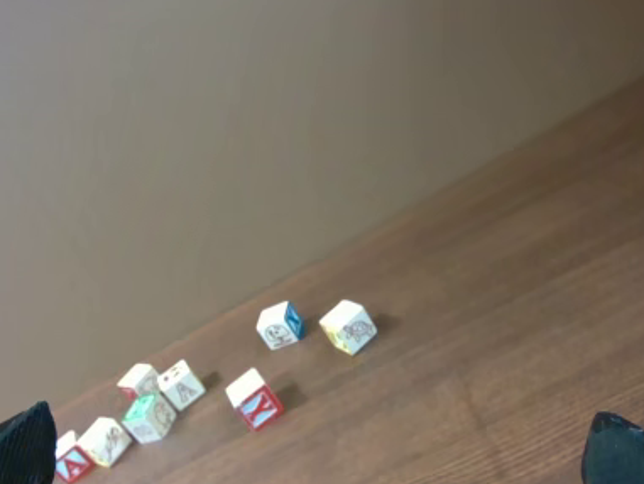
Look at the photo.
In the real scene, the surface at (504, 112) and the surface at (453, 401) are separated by 384 millimeters, point to point.
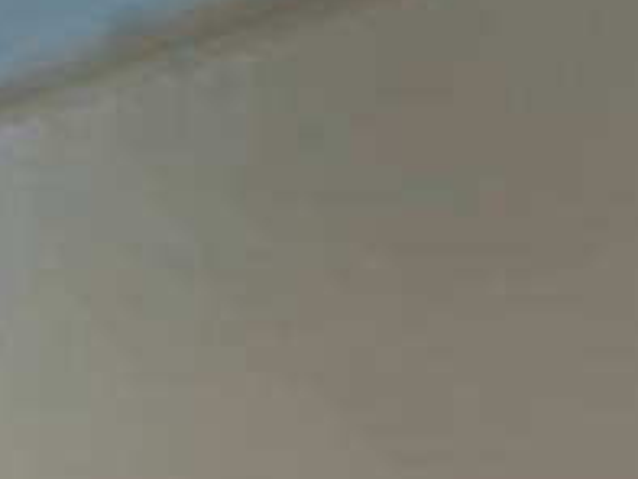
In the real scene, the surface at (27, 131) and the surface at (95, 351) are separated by 155 millimeters, point to point.
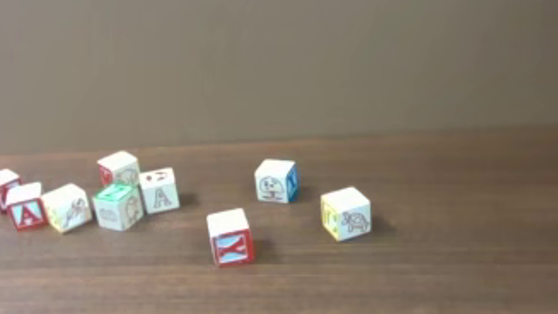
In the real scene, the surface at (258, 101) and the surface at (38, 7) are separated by 259 millimeters, point to point.
